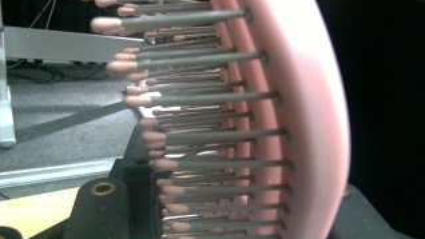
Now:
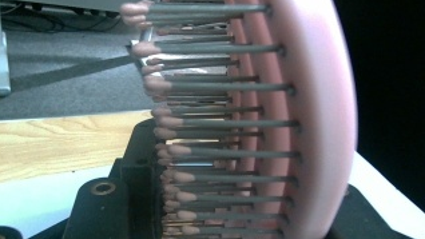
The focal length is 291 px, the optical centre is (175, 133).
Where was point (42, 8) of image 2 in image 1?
[42, 61]
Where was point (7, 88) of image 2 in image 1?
[12, 140]
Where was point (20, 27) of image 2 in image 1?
[23, 80]
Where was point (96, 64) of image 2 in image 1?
[95, 111]
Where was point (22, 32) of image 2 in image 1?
[24, 85]
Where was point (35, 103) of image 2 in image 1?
[39, 153]
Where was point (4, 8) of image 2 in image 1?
[8, 63]
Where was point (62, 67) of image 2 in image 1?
[62, 116]
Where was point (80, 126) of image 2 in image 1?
hidden
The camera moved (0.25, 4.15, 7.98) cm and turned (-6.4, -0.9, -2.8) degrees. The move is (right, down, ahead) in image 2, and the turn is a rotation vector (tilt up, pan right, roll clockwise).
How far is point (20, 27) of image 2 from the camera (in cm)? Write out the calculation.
Match in image 1: (23, 80)
Lens distortion: small
With the camera's turn undone = (23, 80) rotated by (6.4, 0.9, 2.8) degrees = (28, 39)
Parallax in y = 39 - 27 = 12 px
Pixels from centre = 39 - 133 = -94 px
Depth = (focal length × move down - pixels from centre × move ahead) / parallax = (291 × 4.15 - (-94) × 7.98) / 12 = (1207.65 - (-750.12)) / 12 = 1957.77 / 12 = 163.1 cm
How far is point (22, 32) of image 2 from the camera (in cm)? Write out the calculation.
Match in image 1: (24, 85)
Lens distortion: small
With the camera's turn undone = (24, 85) rotated by (6.4, 0.9, 2.8) degrees = (29, 44)
Parallax in y = 44 - 32 = 12 px
Pixels from centre = 44 - 133 = -89 px
Depth = (focal length × move down - pixels from centre × move ahead) / parallax = (291 × 4.15 - (-89) × 7.98) / 12 = (1207.65 - (-710.22)) / 12 = 1917.87 / 12 = 159.8 cm
